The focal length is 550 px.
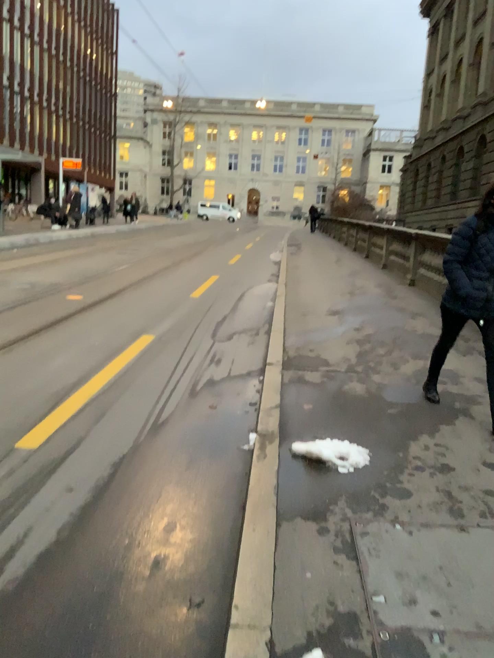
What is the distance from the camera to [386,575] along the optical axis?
2219mm

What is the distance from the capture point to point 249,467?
321 centimetres

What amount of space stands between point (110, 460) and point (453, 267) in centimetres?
256

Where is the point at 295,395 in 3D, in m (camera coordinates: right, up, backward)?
(0.40, -0.59, -4.37)

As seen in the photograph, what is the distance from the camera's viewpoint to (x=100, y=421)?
152 inches

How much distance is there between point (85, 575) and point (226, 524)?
2.32ft

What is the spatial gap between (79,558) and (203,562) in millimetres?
535

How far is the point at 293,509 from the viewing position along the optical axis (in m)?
2.70

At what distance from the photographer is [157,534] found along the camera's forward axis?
256cm

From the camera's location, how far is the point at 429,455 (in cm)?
333

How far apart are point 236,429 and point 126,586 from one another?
1.74 m

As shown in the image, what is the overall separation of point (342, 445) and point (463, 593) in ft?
4.47

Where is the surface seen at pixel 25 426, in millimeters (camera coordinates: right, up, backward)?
(-1498, -714, -3727)

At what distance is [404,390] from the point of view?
14.7 ft

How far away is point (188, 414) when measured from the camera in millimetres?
4113

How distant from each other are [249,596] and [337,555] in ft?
1.50

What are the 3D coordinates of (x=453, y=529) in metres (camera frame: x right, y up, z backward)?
(0.96, -0.97, -2.55)

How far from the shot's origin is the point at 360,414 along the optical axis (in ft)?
13.0
